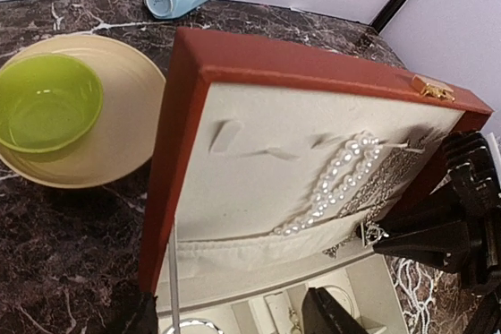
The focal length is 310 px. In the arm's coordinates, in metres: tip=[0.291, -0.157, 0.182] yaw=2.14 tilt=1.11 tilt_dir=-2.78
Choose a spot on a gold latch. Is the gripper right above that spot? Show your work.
Gold latch: at (427, 87)
Going straight down, the gripper lands at: (154, 325)
Offset right in the image: about 0.071 m
Offset up in the image: about 0.074 m
Image right, in the arm's axes = (cos(yaw), sin(yaw)) = (cos(2.14), sin(2.14)) = (-0.539, 0.842)
Image up, in the arm's axes = (-sin(yaw), cos(yaw)) = (-0.842, -0.539)
Move = offset right * image right + offset up * image up = 0.071 * (-0.539, 0.842) + 0.074 * (-0.842, -0.539) = (-0.101, 0.020) m
Target = tip + move = (0.291, -0.157) + (-0.101, 0.020) = (0.190, -0.137) m
Distance to move = sqrt((-0.101)^2 + 0.020^2) = 0.103 m
Lined up (within 0.02 m)? 0.103 >= 0.02, so no
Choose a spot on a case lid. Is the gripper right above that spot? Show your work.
Case lid: at (260, 112)
Going straight down, the gripper lands at: (154, 325)
Offset right in the image: about 0.003 m
Offset up in the image: about 0.064 m
Image right, in the arm's axes = (cos(yaw), sin(yaw)) = (cos(2.14), sin(2.14)) = (-0.539, 0.842)
Image up, in the arm's axes = (-sin(yaw), cos(yaw)) = (-0.842, -0.539)
Move = offset right * image right + offset up * image up = 0.003 * (-0.539, 0.842) + 0.064 * (-0.842, -0.539) = (-0.056, -0.032) m
Target = tip + move = (0.291, -0.157) + (-0.056, -0.032) = (0.235, -0.189) m
Distance to move = sqrt((-0.056)^2 + (-0.032)^2) = 0.064 m
Lined up (within 0.02 m)? 0.064 >= 0.02, so no
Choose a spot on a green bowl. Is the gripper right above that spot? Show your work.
Green bowl: at (44, 100)
Going straight down, the gripper lands at: (154, 325)
Offset right in the image: about -0.140 m
Offset up in the image: about 0.187 m
Image right, in the arm's axes = (cos(yaw), sin(yaw)) = (cos(2.14), sin(2.14)) = (-0.539, 0.842)
Image up, in the arm's axes = (-sin(yaw), cos(yaw)) = (-0.842, -0.539)
Move = offset right * image right + offset up * image up = -0.140 * (-0.539, 0.842) + 0.187 * (-0.842, -0.539) = (-0.082, -0.219) m
Target = tip + move = (0.291, -0.157) + (-0.082, -0.219) = (0.209, -0.376) m
Distance to move = sqrt((-0.082)^2 + (-0.219)^2) = 0.234 m
Lined up (within 0.02 m)? 0.234 >= 0.02, so no
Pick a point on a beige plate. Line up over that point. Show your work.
Beige plate: at (119, 145)
Going straight down, the gripper lands at: (154, 325)
Offset right in the image: about -0.052 m
Offset up in the image: about 0.162 m
Image right, in the arm's axes = (cos(yaw), sin(yaw)) = (cos(2.14), sin(2.14)) = (-0.539, 0.842)
Image up, in the arm's axes = (-sin(yaw), cos(yaw)) = (-0.842, -0.539)
Move = offset right * image right + offset up * image up = -0.052 * (-0.539, 0.842) + 0.162 * (-0.842, -0.539) = (-0.108, -0.131) m
Target = tip + move = (0.291, -0.157) + (-0.108, -0.131) = (0.183, -0.288) m
Distance to move = sqrt((-0.108)^2 + (-0.131)^2) = 0.170 m
Lined up already (within 0.02 m)? 0.170 >= 0.02, so no
